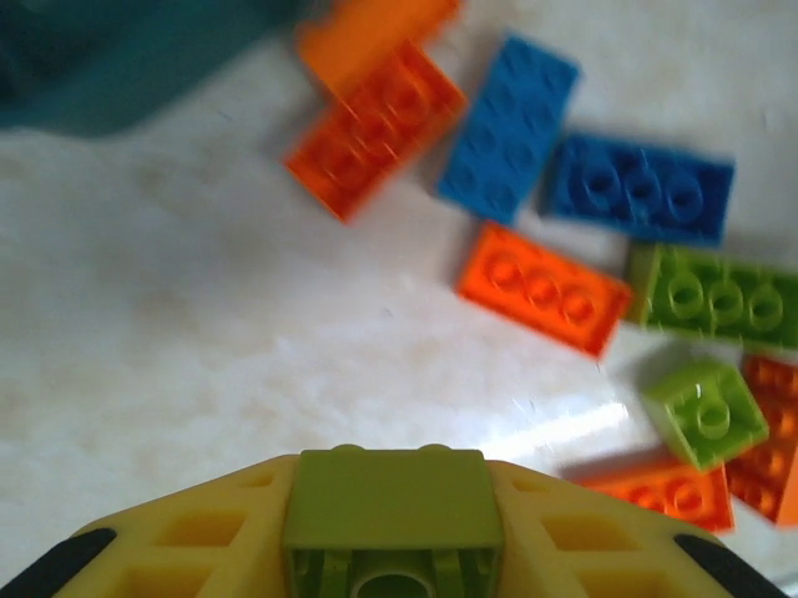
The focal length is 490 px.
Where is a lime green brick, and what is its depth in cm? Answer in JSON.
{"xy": [387, 523], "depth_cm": 7.1}
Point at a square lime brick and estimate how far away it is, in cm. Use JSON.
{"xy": [705, 411], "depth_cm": 19.2}
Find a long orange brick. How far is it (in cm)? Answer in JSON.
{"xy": [569, 302], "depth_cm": 19.3}
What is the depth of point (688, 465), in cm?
19.6
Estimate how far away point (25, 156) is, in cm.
19.5
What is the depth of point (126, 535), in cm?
6.3
